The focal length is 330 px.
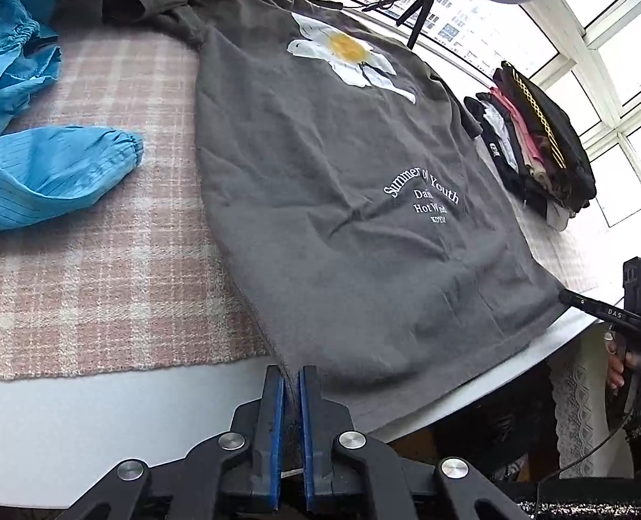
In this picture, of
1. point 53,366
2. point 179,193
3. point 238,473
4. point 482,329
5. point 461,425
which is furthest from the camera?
point 461,425

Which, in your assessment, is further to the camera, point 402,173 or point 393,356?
point 402,173

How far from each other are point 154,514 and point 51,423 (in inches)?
4.90

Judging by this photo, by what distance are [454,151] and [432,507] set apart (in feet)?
1.489

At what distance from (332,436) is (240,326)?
0.417ft

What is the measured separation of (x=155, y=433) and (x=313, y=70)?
14.89 inches

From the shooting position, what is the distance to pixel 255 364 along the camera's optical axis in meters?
0.191

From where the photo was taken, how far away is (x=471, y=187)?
41.6cm

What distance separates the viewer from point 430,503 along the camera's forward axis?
0.201 ft

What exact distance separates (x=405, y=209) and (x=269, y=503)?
0.279m

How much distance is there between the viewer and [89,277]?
6.34 inches

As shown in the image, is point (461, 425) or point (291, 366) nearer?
point (291, 366)

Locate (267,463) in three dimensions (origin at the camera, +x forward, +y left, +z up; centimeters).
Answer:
(6.9, 1.2, -5.0)

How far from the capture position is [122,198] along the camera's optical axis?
0.191 metres

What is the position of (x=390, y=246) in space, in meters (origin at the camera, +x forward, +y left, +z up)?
(0.268, -0.057, 0.012)

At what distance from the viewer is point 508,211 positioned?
0.462 m

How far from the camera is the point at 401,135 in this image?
0.365 meters

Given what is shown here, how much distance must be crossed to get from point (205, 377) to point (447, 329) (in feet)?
0.652

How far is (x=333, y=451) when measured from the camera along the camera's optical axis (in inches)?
2.91

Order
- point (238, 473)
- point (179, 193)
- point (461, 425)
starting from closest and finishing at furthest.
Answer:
point (238, 473) < point (179, 193) < point (461, 425)

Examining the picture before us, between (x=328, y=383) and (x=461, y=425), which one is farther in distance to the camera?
(x=461, y=425)

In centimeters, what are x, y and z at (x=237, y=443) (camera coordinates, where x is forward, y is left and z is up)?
(7.2, 2.0, -4.6)

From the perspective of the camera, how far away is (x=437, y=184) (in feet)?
1.172
